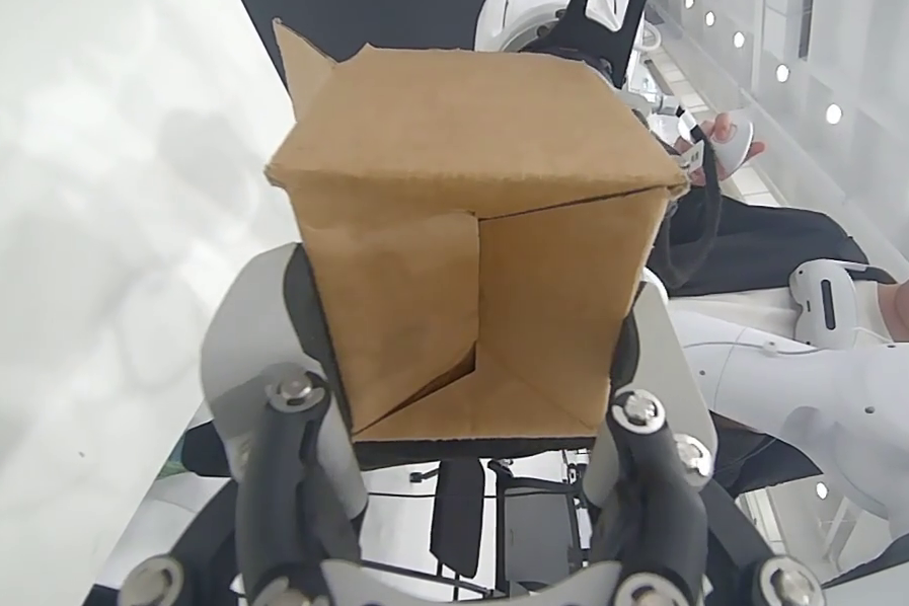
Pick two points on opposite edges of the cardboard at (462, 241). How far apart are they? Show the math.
True size ~ 7.1 cm
Edge pixels: (301, 231), (647, 253)
Size in pixels = sqrt((647 - 301)**2 + (253 - 231)**2) = 347 px
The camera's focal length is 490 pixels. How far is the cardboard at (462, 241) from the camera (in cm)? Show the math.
Depth = focal length * true size / size in pixels = 490 * 7.1 / 347 = 10.0 cm
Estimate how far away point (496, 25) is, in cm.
29.5
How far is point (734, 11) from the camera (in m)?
6.23
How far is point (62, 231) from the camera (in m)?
0.28
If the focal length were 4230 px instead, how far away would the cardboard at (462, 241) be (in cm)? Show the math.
Depth = focal length * true size / size in pixels = 4230 * 7.1 / 347 = 86.6 cm
